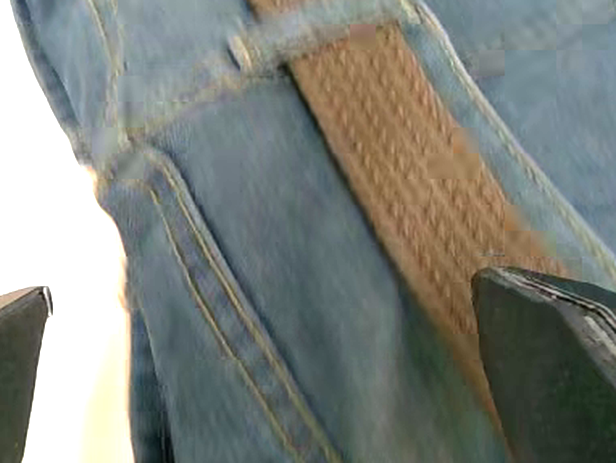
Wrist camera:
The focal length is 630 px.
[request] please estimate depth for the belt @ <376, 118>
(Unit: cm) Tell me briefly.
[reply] 13 cm from the camera.
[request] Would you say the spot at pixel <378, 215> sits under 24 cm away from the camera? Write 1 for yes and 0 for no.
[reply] 1
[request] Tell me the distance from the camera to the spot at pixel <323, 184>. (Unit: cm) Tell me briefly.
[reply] Looks like 12 cm.
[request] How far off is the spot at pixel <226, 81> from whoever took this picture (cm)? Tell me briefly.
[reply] The spot at pixel <226, 81> sits about 13 cm away.
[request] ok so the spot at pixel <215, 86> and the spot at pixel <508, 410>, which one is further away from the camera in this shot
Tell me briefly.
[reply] It's the spot at pixel <215, 86>.
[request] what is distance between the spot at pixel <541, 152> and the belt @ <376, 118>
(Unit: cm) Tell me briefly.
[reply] Best guess: 4 cm.
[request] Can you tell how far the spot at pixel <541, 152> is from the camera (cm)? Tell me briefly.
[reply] 13 cm, roughly.
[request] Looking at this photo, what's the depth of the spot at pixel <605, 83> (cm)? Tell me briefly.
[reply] Around 14 cm.
